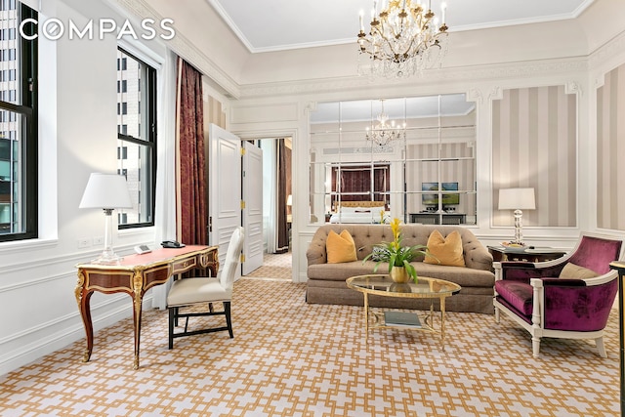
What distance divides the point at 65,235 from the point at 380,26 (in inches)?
130

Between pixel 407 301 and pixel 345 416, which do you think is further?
pixel 407 301

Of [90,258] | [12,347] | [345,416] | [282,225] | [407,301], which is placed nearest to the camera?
[345,416]

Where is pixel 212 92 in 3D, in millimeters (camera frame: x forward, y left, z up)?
(5164, 1533, 1779)

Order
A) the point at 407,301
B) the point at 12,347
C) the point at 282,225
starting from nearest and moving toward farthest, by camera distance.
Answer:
the point at 12,347 < the point at 407,301 < the point at 282,225

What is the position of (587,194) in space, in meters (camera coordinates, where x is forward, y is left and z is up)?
(4.44, -3.62, 0.18)

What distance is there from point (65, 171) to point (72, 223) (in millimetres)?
457

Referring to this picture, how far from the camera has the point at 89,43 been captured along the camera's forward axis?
3.15 metres

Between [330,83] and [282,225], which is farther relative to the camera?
[282,225]

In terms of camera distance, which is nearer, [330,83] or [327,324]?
[327,324]

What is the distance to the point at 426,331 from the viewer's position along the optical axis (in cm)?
321

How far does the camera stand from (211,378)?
7.85ft

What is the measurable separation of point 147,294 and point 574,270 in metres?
4.53

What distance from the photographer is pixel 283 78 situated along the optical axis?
17.7ft

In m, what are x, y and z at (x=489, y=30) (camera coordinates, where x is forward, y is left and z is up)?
(4.45, -2.34, 2.34)

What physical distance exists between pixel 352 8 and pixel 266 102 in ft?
6.82

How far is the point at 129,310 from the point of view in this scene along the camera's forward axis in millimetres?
3703

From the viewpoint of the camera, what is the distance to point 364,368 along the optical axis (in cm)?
255

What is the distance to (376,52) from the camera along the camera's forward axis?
10.1 feet

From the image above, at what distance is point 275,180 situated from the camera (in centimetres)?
844

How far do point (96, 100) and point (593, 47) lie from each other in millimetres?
5870

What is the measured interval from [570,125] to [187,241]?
5249 mm

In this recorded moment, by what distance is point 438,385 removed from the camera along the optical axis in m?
2.32
